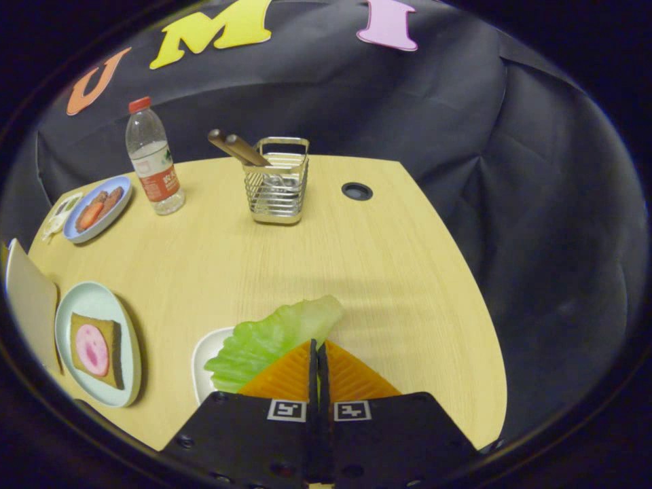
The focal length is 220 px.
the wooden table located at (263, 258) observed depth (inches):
10
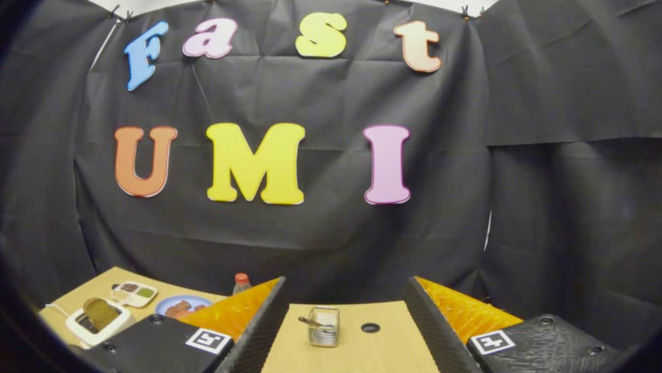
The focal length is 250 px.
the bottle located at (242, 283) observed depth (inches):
21
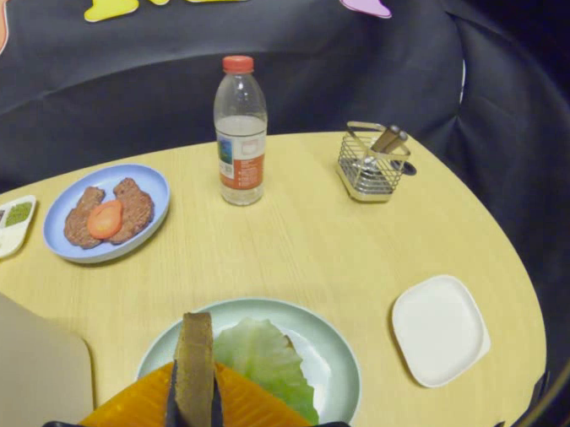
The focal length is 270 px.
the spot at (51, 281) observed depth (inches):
10
